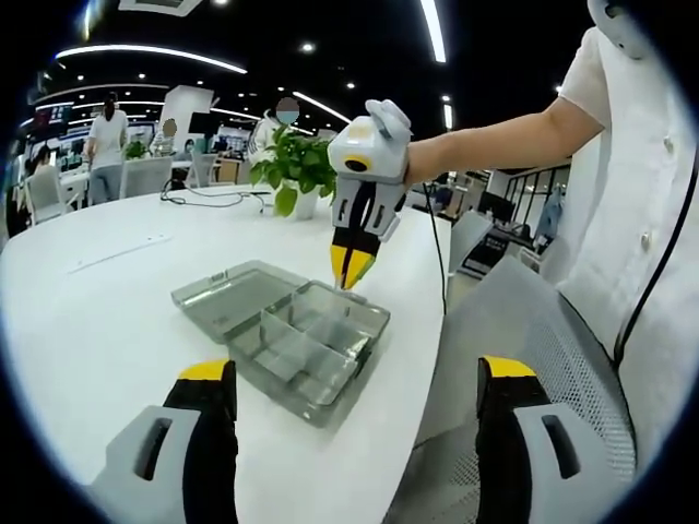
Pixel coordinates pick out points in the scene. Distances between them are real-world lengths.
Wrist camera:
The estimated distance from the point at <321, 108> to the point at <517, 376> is 5.99 m.
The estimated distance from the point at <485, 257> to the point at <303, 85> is 4.78 m.
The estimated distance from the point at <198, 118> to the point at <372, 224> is 3.99 m.
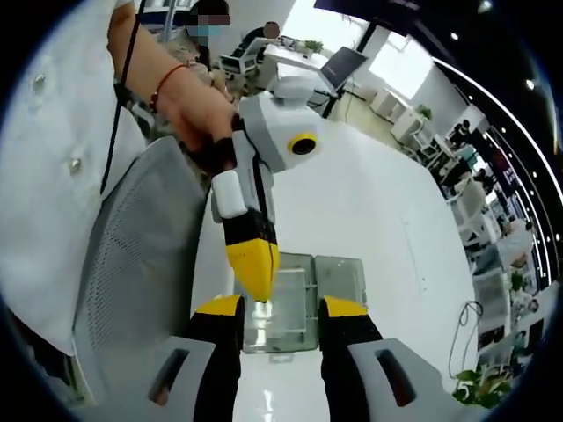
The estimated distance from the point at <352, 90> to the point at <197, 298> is 5.26 m.
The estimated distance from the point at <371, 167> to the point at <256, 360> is 0.69 m.
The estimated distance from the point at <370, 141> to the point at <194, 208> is 0.82 m.
